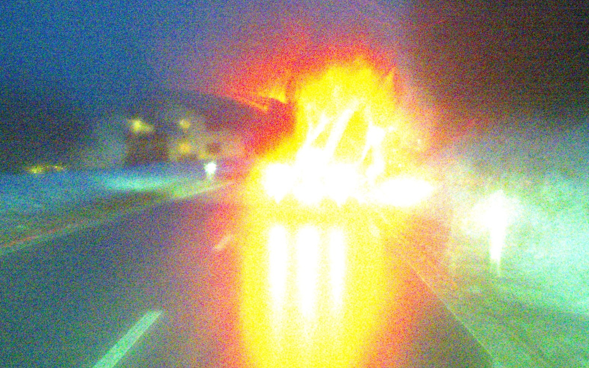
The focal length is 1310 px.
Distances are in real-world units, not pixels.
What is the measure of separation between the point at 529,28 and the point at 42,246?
20.4 meters

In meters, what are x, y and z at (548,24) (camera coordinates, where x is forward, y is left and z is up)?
(36.52, -7.12, 4.44)

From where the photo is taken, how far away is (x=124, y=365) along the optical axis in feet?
30.5

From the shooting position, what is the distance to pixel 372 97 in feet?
213

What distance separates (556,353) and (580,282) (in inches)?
219

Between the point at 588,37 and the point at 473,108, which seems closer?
the point at 588,37

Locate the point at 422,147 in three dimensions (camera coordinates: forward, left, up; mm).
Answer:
(64755, -6348, 1813)

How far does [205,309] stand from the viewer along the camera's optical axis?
39.7 ft

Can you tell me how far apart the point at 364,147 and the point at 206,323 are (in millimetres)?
53472

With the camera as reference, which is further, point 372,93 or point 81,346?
point 372,93

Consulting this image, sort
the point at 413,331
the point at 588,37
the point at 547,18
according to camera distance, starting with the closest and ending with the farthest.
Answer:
the point at 413,331 < the point at 588,37 < the point at 547,18

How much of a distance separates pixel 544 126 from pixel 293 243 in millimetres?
6969

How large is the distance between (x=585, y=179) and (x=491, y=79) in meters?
33.1

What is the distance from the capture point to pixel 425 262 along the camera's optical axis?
18.2 metres

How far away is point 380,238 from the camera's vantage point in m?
65.0

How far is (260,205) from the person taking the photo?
96.7 ft

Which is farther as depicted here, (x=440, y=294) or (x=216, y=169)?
(x=216, y=169)

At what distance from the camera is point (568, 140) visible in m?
24.0

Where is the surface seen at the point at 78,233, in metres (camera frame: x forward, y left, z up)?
(23.41, 3.86, -0.89)

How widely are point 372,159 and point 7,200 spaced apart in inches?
1441

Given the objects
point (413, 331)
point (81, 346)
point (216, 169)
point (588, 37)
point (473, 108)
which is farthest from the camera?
point (216, 169)

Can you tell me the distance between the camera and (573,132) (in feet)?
83.0

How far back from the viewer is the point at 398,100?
6473cm
